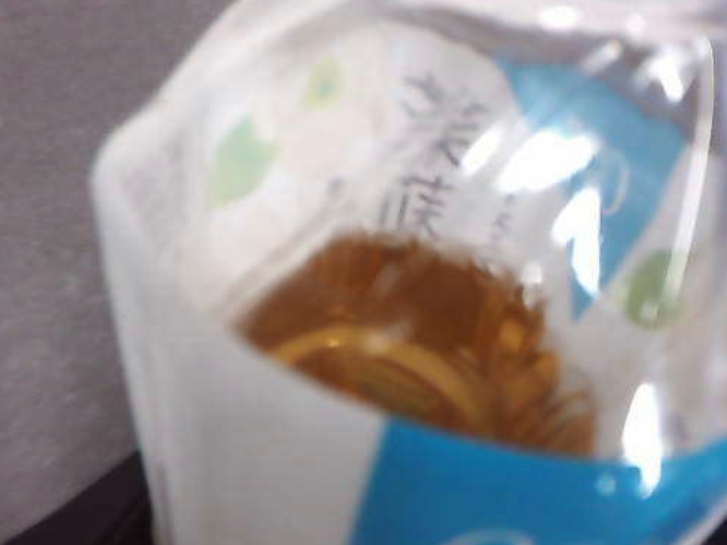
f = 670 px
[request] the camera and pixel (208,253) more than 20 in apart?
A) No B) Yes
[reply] A) No
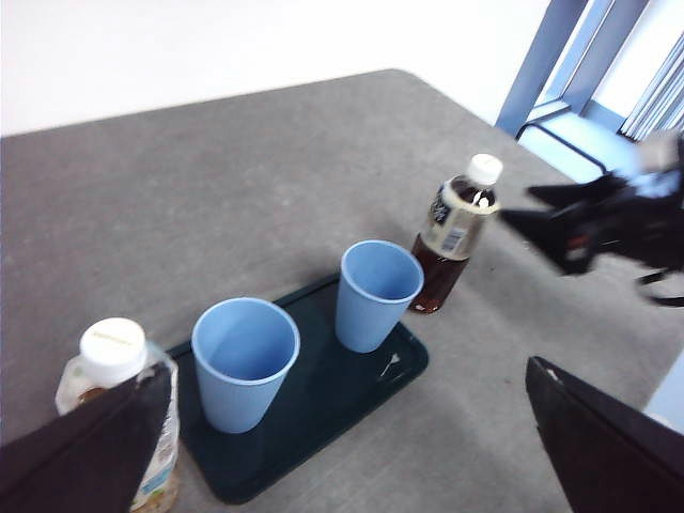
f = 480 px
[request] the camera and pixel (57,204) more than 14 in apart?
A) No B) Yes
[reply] B) Yes
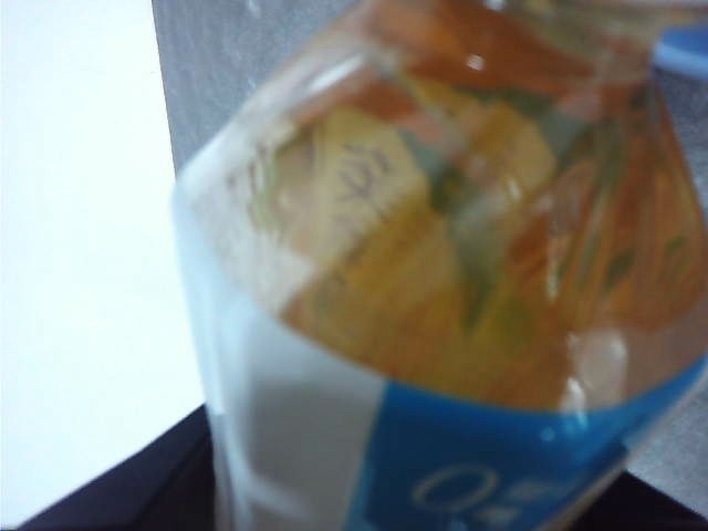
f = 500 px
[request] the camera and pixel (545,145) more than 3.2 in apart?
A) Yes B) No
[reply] A) Yes
